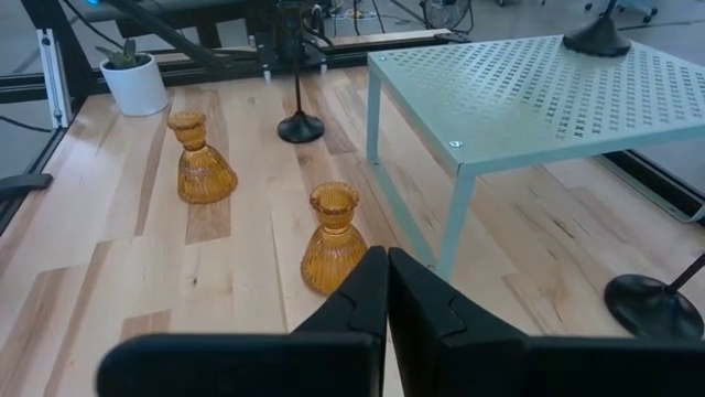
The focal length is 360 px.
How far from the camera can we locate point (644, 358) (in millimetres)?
36

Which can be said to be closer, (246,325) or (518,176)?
(246,325)

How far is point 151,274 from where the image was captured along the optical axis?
334 millimetres

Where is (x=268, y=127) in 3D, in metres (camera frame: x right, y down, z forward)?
(-0.126, -0.110, 0.534)

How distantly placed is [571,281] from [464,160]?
18.9cm

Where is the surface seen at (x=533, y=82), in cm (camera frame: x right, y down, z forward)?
(16.7, -11.0, 33.1)

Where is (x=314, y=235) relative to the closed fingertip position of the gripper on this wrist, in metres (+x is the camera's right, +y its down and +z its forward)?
(-0.044, 0.011, 0.207)

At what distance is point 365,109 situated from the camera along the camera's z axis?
576mm

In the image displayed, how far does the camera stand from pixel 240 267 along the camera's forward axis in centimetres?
34.2

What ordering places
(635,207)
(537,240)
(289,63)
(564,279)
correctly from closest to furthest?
(564,279) < (537,240) < (635,207) < (289,63)

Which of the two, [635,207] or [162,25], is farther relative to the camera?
[162,25]

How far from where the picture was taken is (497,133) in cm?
26.3

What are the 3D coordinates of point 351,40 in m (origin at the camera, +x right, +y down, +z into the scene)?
(-0.002, -0.361, 0.804)

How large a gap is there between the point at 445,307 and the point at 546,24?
4.56 m

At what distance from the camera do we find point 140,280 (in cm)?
32.9

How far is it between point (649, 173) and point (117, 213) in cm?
62.2

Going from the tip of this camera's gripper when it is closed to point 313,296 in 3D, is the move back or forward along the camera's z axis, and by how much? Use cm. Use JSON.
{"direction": "forward", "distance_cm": 21.1}

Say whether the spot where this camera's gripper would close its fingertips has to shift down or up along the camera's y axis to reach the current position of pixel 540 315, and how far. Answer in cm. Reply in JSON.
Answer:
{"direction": "down", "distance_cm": 8.0}

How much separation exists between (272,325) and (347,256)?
8.4 centimetres

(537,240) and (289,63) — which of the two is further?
(289,63)

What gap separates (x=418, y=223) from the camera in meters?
0.39

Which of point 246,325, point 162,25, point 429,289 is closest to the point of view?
point 429,289

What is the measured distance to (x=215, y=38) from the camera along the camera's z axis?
2.985ft

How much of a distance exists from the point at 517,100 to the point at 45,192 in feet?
1.71

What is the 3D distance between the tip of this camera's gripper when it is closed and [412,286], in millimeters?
31

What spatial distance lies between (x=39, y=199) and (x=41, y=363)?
0.23 metres

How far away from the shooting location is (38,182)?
423 millimetres
